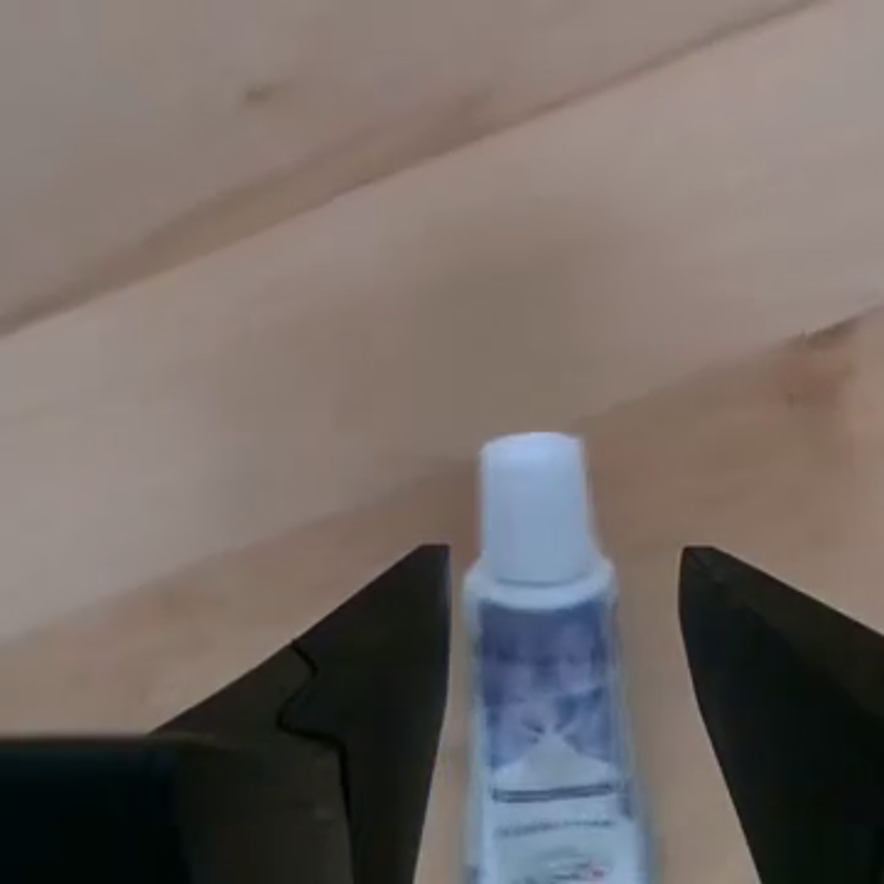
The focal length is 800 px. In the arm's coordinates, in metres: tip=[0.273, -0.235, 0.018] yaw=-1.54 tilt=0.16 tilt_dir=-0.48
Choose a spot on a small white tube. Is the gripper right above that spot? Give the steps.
Small white tube: at (538, 649)
Where the gripper would land: (551, 543)
Offset right in the image ≈ -0.003 m
Offset up in the image ≈ -0.018 m
Image right, in the arm's axes = (cos(yaw), sin(yaw)) = (cos(-1.54), sin(-1.54)) = (0.031, -1.000)
Image up, in the arm's axes = (-sin(yaw), cos(yaw)) = (1.000, 0.031)
Move = offset right × image right + offset up × image up = -0.003 × (0.031, -1.000) + (-0.018) × (1.000, 0.031) = (-0.018, 0.002) m
Target = tip + move = (0.273, -0.235) + (-0.018, 0.002) = (0.255, -0.233) m
Length of the move = √((-0.018)² + 0.002²) = 0.018 m
Lined up (within 0.02 m)? 0.018 < 0.02, so yes
